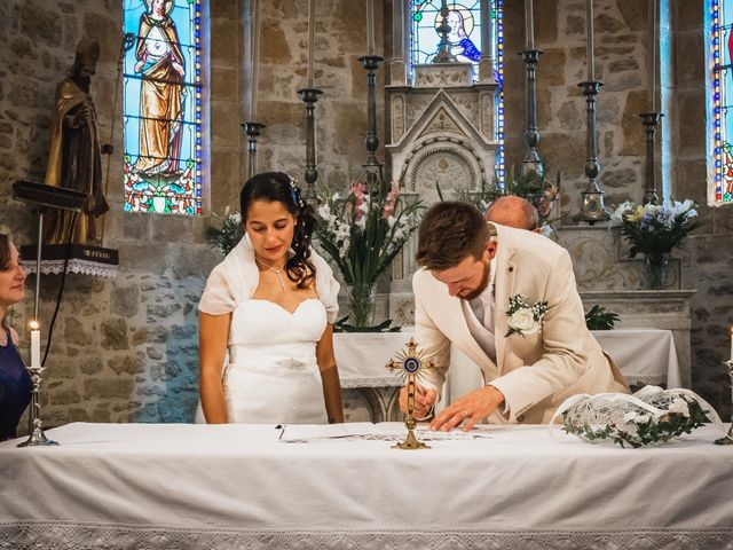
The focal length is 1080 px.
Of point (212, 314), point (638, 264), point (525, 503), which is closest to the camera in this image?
point (525, 503)

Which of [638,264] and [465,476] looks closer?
[465,476]

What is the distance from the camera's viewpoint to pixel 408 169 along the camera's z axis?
29.2 feet

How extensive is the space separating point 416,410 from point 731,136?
7.39 meters

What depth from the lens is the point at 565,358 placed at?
3652 mm

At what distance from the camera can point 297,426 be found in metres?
3.64

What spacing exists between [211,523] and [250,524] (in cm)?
11

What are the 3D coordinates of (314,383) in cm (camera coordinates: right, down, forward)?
(-22, 45, 446)

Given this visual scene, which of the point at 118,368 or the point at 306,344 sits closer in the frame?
the point at 306,344

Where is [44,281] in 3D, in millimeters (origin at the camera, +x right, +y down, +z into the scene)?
(-2674, 52, 8922)

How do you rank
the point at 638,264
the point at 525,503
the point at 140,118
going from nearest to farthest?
the point at 525,503 < the point at 638,264 < the point at 140,118

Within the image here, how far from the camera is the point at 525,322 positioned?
3449 millimetres

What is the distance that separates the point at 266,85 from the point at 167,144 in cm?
111

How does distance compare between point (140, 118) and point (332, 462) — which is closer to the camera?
point (332, 462)

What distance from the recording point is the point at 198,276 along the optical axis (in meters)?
10.1

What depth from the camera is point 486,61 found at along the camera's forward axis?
9164 mm

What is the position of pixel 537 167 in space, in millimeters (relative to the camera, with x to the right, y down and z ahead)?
(1317, -824, 8273)

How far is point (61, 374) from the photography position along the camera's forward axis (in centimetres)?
903

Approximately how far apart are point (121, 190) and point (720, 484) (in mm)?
7641

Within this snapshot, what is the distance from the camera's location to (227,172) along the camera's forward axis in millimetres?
10367

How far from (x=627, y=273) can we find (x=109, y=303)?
4430mm

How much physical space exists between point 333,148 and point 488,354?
6.73 metres

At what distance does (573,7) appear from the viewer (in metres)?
10.3
